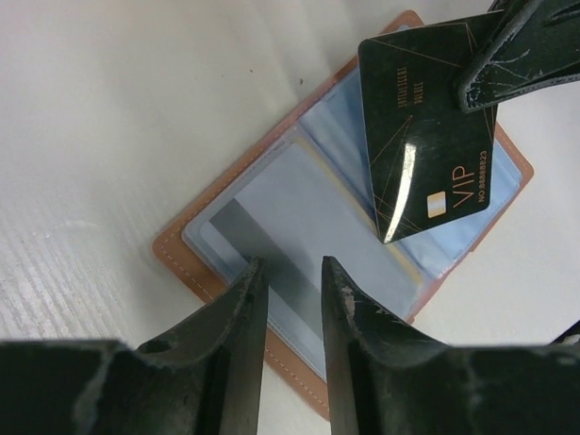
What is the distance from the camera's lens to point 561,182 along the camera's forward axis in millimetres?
221

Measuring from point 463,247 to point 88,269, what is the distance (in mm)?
156

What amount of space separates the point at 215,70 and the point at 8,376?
0.145m

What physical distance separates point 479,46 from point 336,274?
91 mm

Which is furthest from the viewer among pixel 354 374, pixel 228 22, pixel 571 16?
pixel 228 22

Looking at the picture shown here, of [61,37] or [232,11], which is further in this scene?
[232,11]

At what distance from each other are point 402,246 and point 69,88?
0.141m

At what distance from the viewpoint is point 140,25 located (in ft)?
0.494

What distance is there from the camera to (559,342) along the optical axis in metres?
0.218

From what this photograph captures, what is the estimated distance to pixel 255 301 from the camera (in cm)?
10.6

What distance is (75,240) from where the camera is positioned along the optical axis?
141 mm

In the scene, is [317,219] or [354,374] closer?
[354,374]

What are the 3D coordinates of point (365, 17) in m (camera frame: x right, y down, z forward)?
(0.034, -0.090, 0.182)

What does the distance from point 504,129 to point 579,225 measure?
0.074m

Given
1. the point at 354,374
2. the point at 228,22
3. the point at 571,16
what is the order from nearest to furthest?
the point at 354,374 < the point at 571,16 < the point at 228,22

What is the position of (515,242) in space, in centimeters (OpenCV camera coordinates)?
(11.7, 1.3, 20.8)

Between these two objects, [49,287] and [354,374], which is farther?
[49,287]

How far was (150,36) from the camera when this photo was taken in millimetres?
151

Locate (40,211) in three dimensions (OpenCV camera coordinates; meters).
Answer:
(-0.084, -0.002, 0.138)

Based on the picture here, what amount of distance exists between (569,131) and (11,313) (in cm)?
27.5

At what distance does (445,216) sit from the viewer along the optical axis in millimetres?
176

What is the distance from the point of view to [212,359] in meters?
0.063

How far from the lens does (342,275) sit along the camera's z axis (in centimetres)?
12.3
